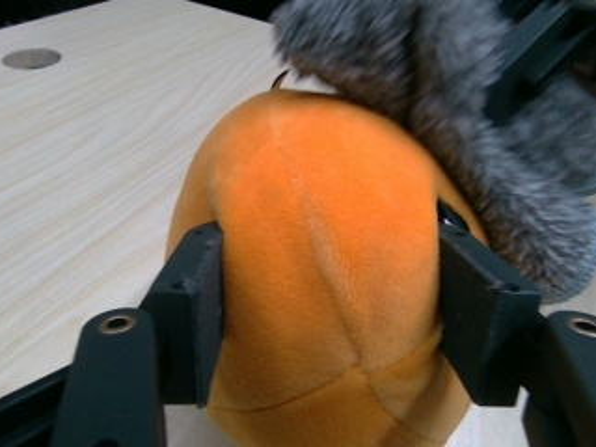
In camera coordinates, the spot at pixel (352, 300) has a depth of 80 millimeters.
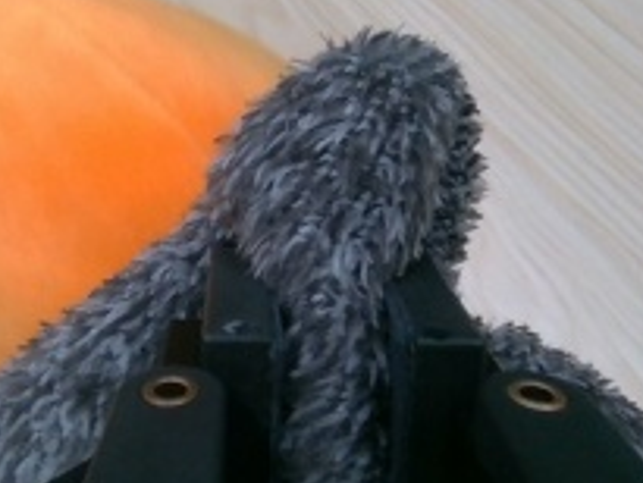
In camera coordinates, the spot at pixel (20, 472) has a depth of 79 millimeters.
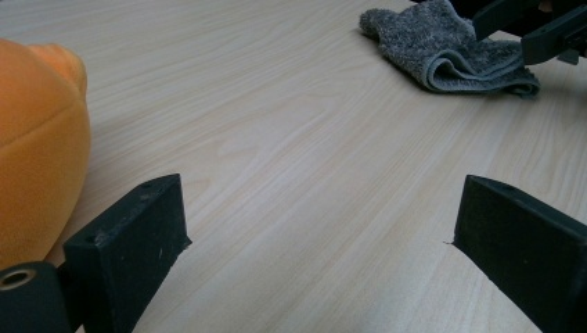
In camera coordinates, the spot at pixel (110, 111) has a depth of 222 millimeters.
